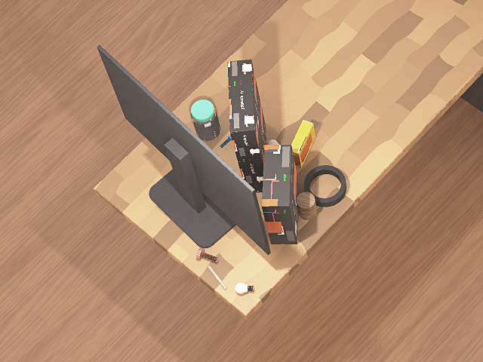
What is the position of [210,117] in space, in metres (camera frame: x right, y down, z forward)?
(-0.073, -0.152, 3.131)

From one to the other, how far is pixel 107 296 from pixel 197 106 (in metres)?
0.88

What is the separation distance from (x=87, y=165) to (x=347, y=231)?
82.4cm

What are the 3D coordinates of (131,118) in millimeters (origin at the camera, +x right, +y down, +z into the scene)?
(-260, -148, 3118)

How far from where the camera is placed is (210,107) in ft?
10.28

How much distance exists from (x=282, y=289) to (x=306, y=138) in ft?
2.46

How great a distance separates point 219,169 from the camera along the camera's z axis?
2772 mm

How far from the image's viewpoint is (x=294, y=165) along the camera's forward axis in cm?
302.5

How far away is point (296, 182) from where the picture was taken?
307.7 centimetres

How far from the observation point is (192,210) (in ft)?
10.25

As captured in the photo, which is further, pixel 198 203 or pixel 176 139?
pixel 198 203

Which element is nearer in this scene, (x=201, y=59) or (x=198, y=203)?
(x=198, y=203)

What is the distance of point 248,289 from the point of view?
9.867 ft

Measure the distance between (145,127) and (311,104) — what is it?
17.03 inches

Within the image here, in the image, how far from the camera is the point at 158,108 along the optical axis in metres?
2.83

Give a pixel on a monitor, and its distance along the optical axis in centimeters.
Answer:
(198,170), 293.9 centimeters

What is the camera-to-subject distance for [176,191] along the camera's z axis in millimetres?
3152

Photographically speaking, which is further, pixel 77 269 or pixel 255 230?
pixel 77 269
